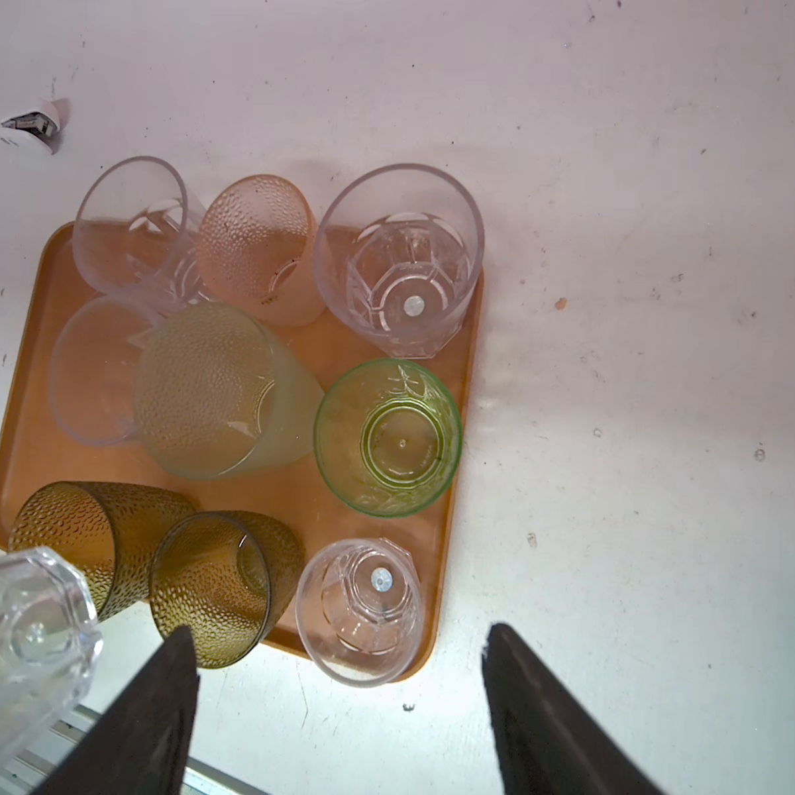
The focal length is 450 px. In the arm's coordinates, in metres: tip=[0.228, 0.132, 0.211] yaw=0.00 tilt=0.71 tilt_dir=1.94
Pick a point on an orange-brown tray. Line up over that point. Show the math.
Orange-brown tray: at (38, 454)
Going straight down, the gripper lands at: (420, 539)
Error right in the picture ≈ -0.319 m
Error up in the picture ≈ 0.057 m
Picture right, in the arm's axes = (cos(yaw), sin(yaw)) = (cos(0.00), sin(0.00)) = (1.000, 0.000)
Picture up, in the arm's axes = (-sin(yaw), cos(yaw)) = (0.000, 1.000)
Move = error right × picture right + error up × picture up = -0.319 × (1.000, 0.000) + 0.057 × (0.000, 1.000) = (-0.319, 0.057) m
New position = tip + move = (0.228, 0.132) + (-0.319, 0.057) = (-0.091, 0.189) m
Distance to move = √((-0.319)² + 0.057²) = 0.324 m
Lined up before moving (within 0.02 m)? 0.324 ≥ 0.02, so no
